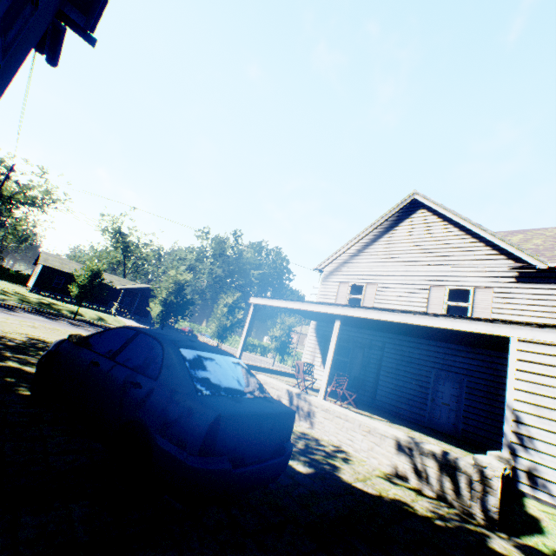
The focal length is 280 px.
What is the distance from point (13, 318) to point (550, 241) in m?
30.5

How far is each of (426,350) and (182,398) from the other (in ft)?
40.0

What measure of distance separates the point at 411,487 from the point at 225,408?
196 inches

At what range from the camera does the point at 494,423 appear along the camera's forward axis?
9969mm

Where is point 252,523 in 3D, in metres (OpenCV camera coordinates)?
(-0.28, 2.68, 3.04)

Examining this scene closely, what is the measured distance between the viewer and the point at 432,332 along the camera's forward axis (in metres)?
10.6

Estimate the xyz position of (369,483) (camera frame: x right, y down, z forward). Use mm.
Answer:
(1678, 3762, 5090)

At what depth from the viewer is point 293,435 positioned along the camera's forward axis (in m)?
6.67

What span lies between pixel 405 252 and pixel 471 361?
5976 millimetres

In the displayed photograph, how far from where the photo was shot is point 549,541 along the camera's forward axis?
4.56 m

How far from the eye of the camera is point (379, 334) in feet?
45.9

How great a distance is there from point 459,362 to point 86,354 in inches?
501

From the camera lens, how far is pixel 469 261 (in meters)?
12.4

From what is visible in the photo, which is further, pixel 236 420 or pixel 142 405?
pixel 142 405

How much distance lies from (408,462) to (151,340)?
5.74 m

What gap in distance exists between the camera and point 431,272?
43.9 ft

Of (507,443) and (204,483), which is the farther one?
(507,443)

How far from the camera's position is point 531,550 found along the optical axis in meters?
4.29

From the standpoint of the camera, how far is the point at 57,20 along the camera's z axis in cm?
592

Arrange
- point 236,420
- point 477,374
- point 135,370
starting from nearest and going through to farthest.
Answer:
1. point 236,420
2. point 135,370
3. point 477,374

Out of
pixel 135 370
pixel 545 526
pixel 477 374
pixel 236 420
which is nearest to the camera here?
pixel 236 420

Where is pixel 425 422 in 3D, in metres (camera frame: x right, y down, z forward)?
(6.02, 5.91, 11.36)

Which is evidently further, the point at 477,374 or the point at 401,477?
the point at 477,374
